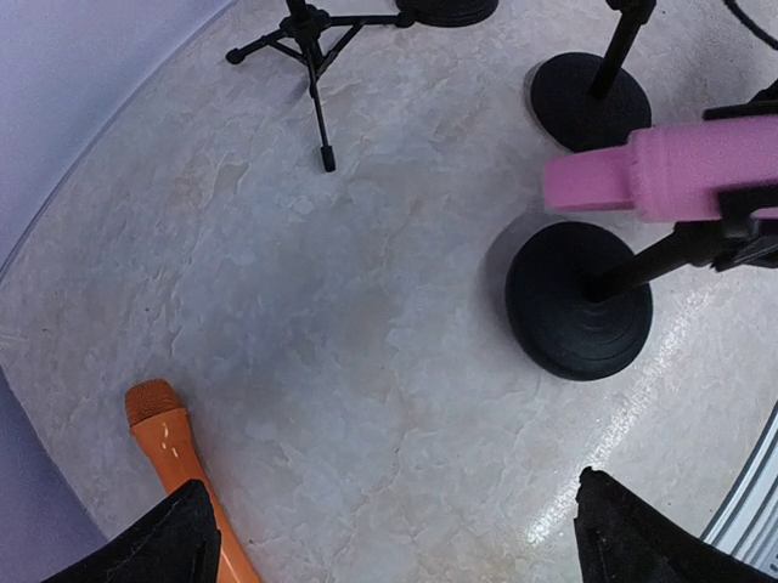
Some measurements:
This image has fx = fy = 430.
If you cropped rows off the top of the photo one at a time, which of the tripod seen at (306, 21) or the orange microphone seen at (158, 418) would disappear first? The tripod
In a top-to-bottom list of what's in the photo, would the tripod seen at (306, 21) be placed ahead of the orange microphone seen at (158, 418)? Yes
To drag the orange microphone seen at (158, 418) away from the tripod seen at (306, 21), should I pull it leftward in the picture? Yes
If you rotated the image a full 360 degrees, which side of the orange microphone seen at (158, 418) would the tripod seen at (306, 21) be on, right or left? Right
